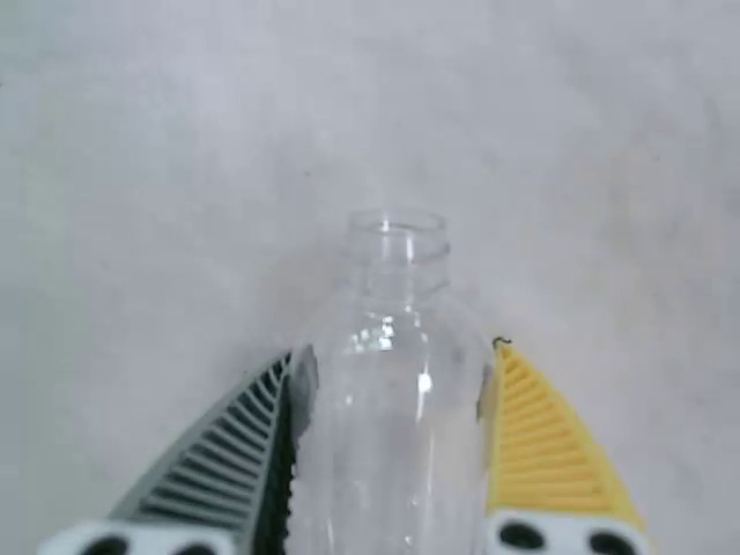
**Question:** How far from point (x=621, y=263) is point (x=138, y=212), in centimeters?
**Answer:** 12.9 centimeters

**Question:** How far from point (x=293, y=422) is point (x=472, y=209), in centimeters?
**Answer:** 7.0 centimeters

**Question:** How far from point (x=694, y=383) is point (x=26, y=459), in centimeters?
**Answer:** 19.2 centimeters

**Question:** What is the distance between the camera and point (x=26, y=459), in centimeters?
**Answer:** 15.6 centimeters

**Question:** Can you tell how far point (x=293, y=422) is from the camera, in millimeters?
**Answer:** 123 millimeters

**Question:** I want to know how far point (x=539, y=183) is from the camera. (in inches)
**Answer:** 5.3 inches

